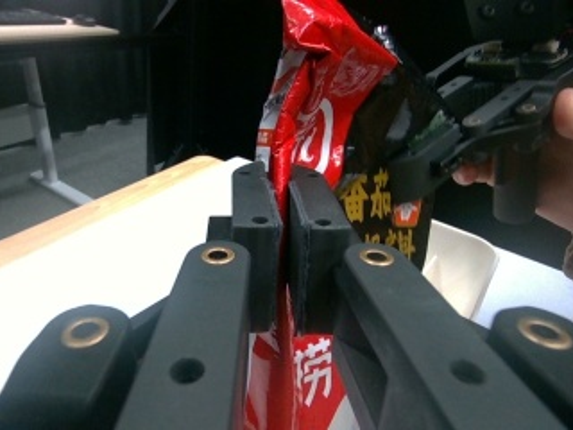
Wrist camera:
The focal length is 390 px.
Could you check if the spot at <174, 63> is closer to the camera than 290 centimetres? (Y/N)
Y.

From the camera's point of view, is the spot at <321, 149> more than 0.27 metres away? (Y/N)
N.

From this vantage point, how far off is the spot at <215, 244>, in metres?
Its depth is about 0.079 metres.

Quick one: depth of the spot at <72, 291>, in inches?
Looks like 14.1 inches.

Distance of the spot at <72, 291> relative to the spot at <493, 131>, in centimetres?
Somewhere around 36.5 centimetres.

